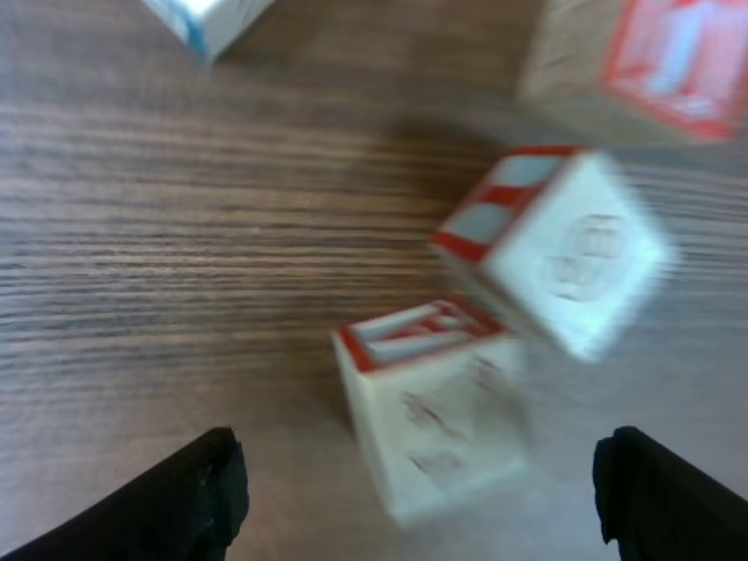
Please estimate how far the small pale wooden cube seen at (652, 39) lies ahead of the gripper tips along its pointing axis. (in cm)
~3.6 centimeters

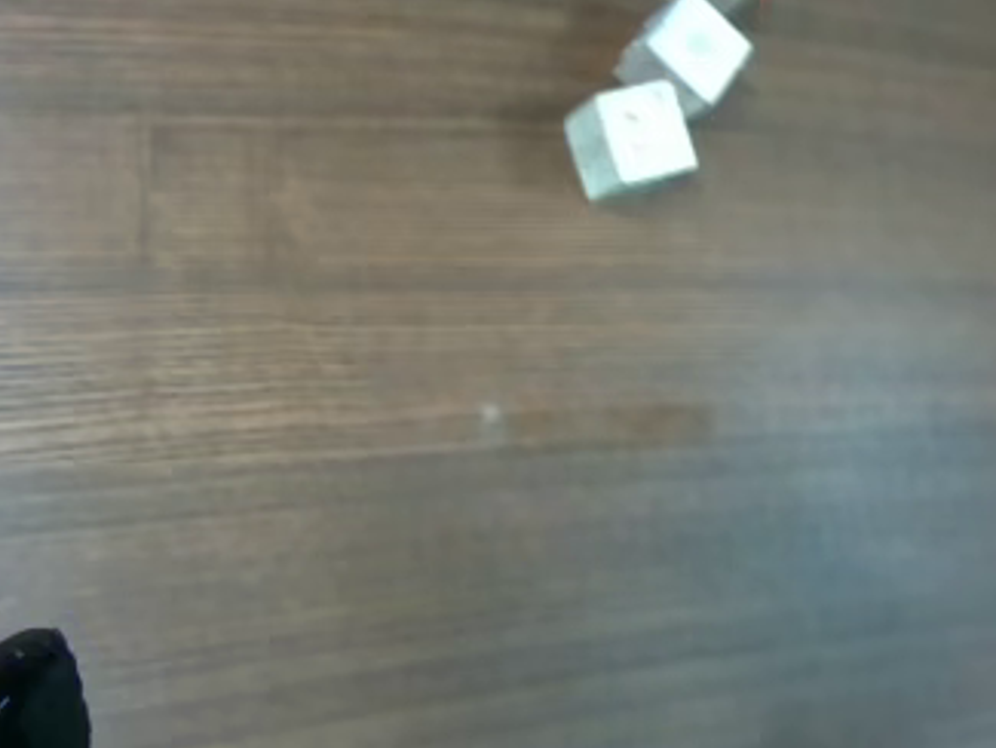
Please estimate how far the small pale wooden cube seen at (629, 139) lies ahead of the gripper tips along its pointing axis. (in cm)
~24.9 centimeters

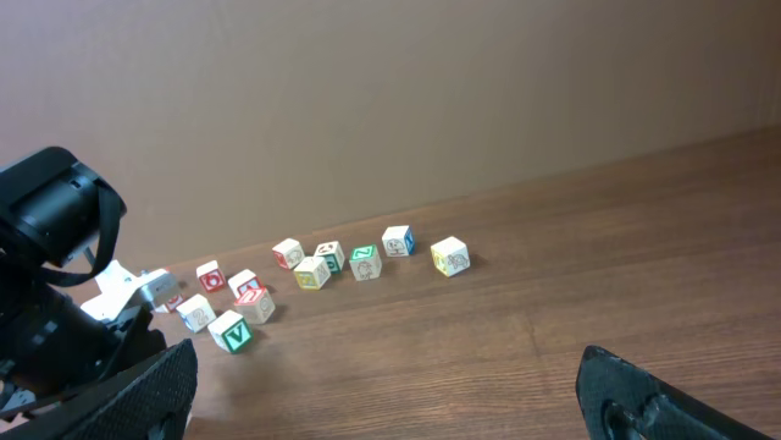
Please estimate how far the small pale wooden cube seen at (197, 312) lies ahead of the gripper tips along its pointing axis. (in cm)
~31.2 centimeters

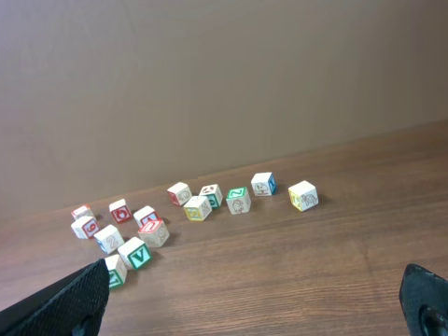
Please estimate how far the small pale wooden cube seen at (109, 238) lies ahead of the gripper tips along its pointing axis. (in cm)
~31.1 centimeters

